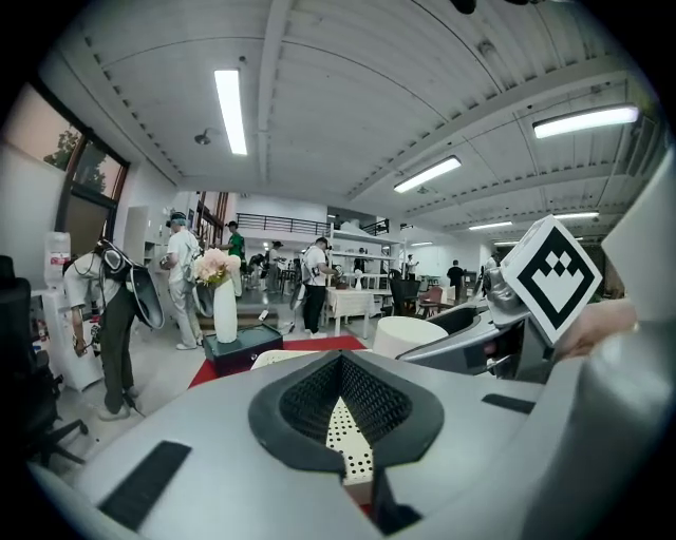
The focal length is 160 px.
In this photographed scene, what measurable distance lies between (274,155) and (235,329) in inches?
106.93

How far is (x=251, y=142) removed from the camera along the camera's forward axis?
1779mm

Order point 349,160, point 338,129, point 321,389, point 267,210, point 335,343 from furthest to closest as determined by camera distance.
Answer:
point 267,210
point 349,160
point 338,129
point 335,343
point 321,389

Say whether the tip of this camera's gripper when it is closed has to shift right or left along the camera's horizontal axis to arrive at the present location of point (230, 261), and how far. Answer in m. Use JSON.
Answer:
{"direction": "left", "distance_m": 0.323}

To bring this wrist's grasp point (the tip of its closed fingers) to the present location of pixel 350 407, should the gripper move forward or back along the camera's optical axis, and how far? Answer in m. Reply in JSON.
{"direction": "back", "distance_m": 0.025}

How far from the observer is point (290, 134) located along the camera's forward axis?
5.540ft

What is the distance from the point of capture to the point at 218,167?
2.214 m

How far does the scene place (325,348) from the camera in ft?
1.971

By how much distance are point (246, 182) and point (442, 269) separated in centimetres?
569.3

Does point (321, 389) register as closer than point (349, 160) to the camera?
Yes

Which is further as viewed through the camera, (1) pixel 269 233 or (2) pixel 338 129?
(1) pixel 269 233

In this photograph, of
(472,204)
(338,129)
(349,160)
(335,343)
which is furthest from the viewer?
(472,204)

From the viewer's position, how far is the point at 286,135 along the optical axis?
1.698 m

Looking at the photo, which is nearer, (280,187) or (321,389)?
(321,389)

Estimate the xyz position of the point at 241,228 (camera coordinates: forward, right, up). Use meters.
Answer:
(5.146, -3.474, 1.591)

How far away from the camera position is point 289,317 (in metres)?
2.891

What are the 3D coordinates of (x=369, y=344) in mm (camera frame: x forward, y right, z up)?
(2236, 466, -1077)

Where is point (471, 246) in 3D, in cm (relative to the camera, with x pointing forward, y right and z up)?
(415.1, 422.1, 82.5)

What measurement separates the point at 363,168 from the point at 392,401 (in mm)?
3037

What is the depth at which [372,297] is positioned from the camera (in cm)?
236.4

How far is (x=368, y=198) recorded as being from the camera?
352.2 centimetres

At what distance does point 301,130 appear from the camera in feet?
5.328

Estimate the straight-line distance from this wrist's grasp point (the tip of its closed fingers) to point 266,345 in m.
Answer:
0.476

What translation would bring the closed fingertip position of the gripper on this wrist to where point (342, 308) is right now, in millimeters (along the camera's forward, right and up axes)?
(2038, 59, -444)

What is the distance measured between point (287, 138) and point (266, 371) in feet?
8.586

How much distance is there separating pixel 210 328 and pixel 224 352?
255.6 cm

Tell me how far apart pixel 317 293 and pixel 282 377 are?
2.254 meters
